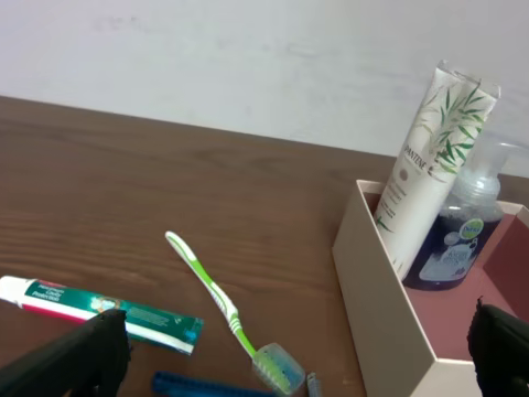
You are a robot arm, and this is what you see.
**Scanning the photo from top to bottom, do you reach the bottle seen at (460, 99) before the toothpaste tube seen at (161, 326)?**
Yes

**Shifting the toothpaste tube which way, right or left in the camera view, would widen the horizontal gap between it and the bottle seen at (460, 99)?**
Left

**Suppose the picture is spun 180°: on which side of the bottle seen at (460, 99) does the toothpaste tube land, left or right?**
Right

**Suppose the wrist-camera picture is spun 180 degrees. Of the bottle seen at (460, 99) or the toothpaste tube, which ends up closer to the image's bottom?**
The bottle

